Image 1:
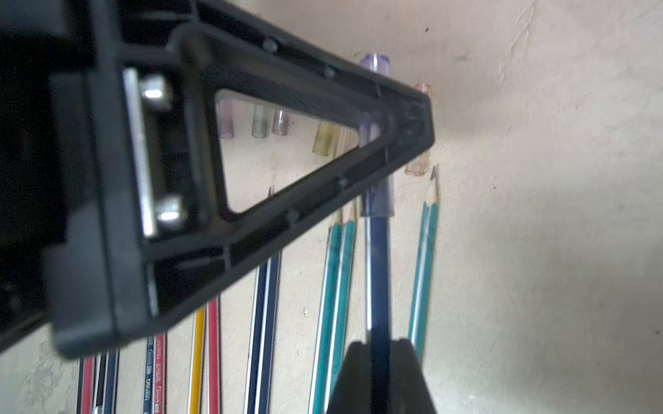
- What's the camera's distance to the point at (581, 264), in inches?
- 5.3 inches.
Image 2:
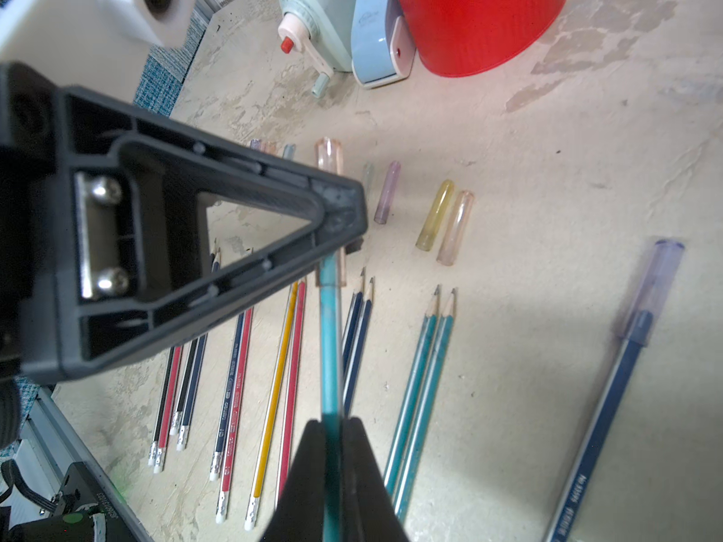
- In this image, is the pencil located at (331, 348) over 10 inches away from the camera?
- No.
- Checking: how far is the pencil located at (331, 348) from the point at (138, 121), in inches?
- roughly 3.5 inches
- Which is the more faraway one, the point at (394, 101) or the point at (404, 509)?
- The farther one is the point at (394, 101).
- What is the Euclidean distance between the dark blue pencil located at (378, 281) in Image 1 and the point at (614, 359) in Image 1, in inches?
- Somewhere around 3.9 inches.
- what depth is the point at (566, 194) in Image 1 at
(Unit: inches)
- Depth: 5.5 inches.
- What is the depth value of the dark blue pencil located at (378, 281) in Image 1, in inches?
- I'd say 4.3 inches.
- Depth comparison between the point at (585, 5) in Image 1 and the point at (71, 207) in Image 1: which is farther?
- My answer is the point at (585, 5) in Image 1.
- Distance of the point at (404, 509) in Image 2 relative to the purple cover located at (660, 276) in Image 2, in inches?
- The distance is about 6.6 inches.
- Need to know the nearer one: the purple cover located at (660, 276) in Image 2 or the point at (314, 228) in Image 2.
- It's the point at (314, 228) in Image 2.
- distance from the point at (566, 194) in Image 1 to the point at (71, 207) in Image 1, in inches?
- Looks like 6.5 inches.
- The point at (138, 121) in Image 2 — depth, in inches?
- Roughly 3.1 inches.
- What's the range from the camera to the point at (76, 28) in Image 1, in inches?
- Maybe 2.6 inches.
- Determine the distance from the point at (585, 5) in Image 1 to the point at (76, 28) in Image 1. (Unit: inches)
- I'd say 7.6 inches.
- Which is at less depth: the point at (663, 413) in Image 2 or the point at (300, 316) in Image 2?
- I'd say the point at (663, 413) in Image 2.
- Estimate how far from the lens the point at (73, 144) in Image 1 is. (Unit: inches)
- Looks like 2.9 inches.
